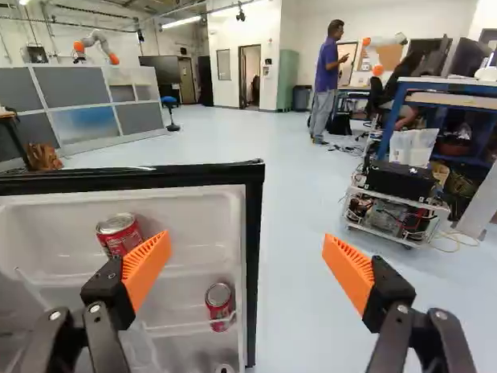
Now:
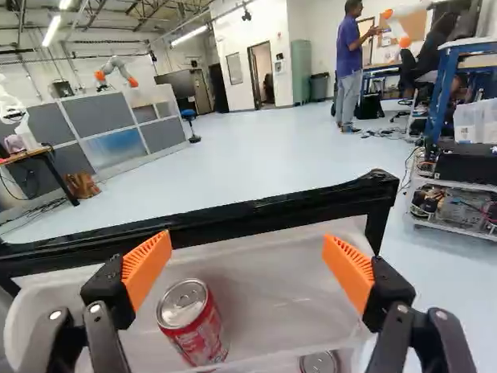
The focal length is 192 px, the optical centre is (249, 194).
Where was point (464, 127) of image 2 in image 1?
[396, 150]
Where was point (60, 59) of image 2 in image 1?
[37, 20]
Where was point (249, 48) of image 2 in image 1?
[240, 47]
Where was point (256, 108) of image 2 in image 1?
[240, 107]
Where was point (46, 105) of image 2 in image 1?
[17, 69]
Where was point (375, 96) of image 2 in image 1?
[346, 114]
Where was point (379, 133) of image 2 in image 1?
[343, 148]
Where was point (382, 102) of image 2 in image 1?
[351, 121]
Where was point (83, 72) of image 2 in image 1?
[61, 39]
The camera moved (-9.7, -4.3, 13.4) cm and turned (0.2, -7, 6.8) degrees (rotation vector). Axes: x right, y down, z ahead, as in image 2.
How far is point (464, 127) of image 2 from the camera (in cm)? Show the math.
Same point in image 1: (396, 150)
Lens distortion: too large to triangulate
Estimated depth ≈ 105.3 cm
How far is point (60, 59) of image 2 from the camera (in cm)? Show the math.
Same point in image 1: (37, 20)
Lens distortion: too large to triangulate
Estimated depth ≈ 550.0 cm
